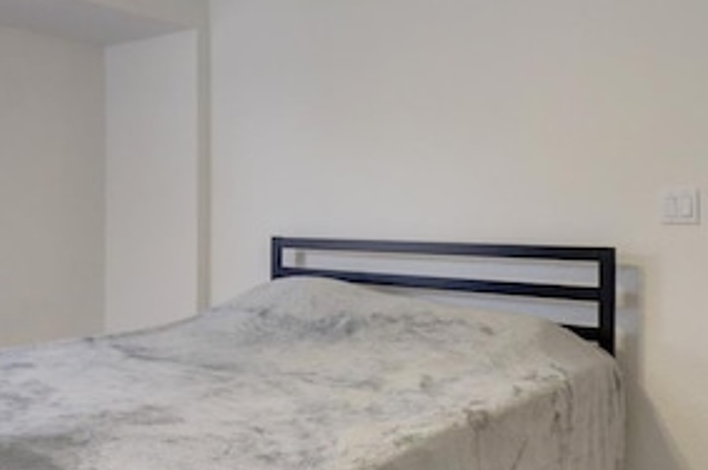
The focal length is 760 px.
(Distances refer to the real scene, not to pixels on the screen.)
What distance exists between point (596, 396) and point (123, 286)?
2.94m

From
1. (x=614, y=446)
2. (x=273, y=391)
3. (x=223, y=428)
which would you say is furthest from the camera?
(x=614, y=446)

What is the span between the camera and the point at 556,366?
2.40m

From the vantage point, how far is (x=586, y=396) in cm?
241

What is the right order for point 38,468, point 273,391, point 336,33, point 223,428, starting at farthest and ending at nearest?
1. point 336,33
2. point 273,391
3. point 223,428
4. point 38,468

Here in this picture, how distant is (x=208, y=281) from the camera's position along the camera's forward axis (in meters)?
4.16

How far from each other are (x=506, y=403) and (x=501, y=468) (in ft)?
0.55

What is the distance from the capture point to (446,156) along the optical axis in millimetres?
3253

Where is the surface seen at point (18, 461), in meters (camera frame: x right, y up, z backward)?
(-0.67, -0.45, -1.52)

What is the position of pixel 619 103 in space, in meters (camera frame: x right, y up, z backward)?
(0.97, 0.49, -2.81)

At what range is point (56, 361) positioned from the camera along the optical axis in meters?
2.39

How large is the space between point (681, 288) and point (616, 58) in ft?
2.83

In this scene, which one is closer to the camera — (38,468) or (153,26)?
(38,468)

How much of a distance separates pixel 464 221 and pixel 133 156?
7.11 ft

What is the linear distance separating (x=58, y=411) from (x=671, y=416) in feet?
6.72

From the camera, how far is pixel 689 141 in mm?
2671

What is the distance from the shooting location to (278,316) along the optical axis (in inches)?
121

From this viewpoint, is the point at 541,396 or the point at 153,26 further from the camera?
the point at 153,26

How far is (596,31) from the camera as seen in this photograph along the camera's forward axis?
286 cm

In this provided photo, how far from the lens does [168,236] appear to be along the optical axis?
424 cm

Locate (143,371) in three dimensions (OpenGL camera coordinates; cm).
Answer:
(-64, -41, -231)

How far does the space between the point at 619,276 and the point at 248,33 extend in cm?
224

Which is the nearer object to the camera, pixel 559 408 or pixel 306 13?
pixel 559 408
